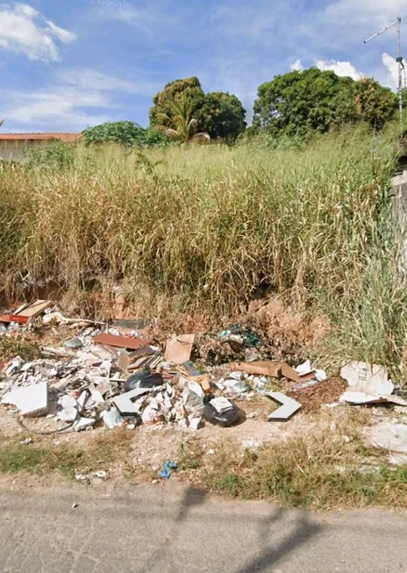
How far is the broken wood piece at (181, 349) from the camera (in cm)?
381.2
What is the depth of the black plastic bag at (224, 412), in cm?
284.8
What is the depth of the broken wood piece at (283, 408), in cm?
299.8
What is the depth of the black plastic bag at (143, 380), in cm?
326.4
